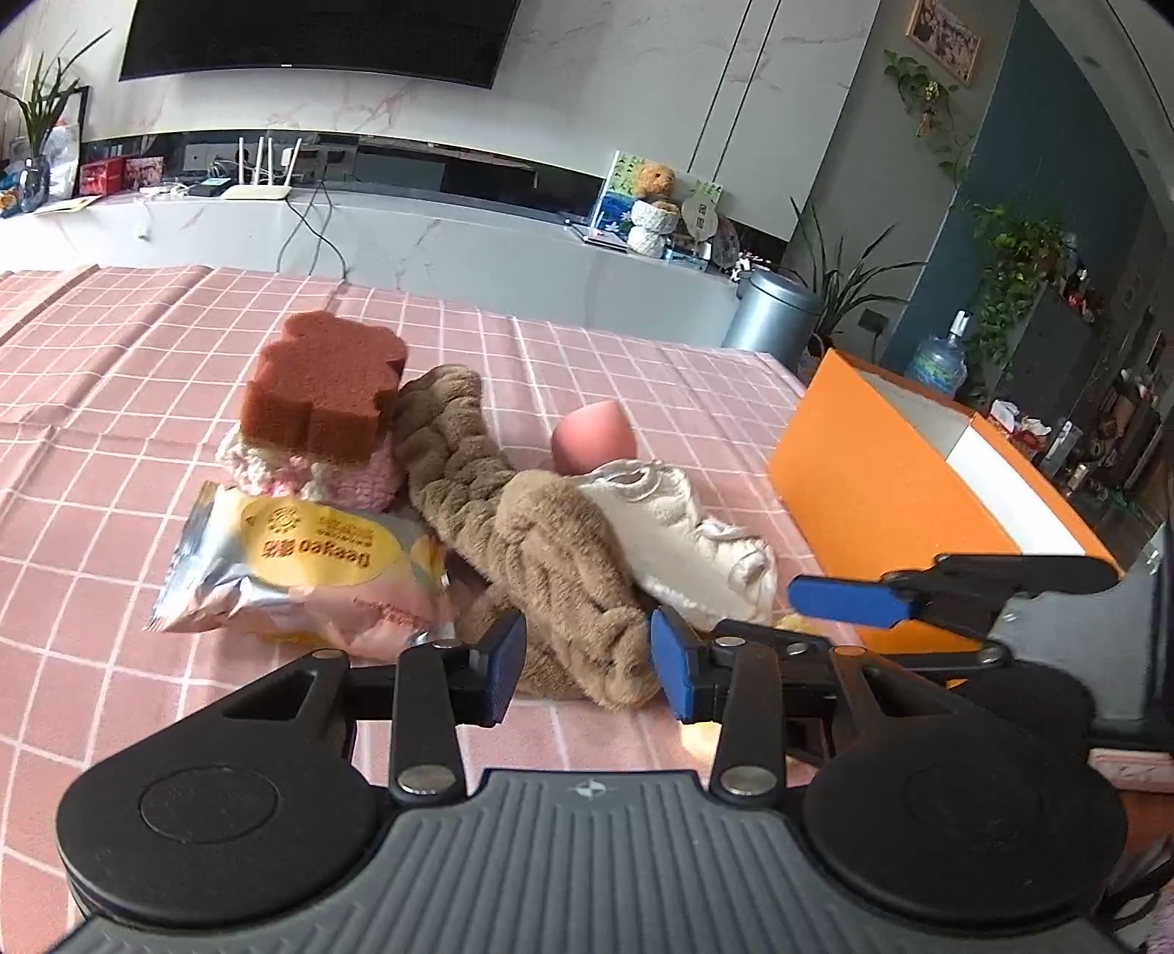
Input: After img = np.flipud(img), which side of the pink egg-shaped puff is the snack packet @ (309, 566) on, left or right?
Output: left
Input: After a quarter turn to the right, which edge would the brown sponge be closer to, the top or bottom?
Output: top
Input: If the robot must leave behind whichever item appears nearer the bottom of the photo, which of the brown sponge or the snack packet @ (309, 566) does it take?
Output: the brown sponge
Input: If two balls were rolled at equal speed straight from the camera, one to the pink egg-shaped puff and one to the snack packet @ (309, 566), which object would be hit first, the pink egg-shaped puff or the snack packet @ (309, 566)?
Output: the snack packet
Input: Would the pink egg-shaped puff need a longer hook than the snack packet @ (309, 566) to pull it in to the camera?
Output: yes
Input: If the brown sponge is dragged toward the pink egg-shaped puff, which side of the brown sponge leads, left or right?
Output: right
